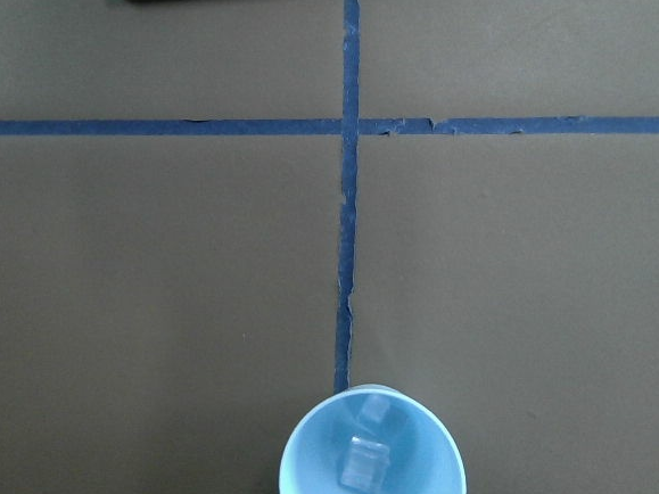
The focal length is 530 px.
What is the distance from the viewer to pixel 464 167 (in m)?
0.310

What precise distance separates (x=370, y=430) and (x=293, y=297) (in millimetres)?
87

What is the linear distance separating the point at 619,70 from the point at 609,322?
0.480 ft

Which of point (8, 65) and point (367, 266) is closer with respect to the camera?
point (367, 266)

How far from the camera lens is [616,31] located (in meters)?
0.309

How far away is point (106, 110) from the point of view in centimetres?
33.4

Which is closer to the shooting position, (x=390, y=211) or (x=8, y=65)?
(x=390, y=211)

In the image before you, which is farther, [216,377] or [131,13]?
[131,13]

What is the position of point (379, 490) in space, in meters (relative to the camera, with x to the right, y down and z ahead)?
(0.027, 0.132, 0.285)

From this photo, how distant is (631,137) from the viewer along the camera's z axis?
0.993 ft

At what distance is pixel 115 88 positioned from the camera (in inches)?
13.20

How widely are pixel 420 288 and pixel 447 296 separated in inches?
0.63

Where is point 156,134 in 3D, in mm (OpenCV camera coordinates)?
(-109, -70, 330)

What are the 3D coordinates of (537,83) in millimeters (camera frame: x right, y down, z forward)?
(122, -96, 311)

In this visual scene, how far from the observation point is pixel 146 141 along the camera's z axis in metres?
0.330

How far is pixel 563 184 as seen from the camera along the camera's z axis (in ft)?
0.996

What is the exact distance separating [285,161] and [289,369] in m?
0.125

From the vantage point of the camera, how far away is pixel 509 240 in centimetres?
30.3

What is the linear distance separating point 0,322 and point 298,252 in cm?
19.3

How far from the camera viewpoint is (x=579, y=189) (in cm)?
30.2

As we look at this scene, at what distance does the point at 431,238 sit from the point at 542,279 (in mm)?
66
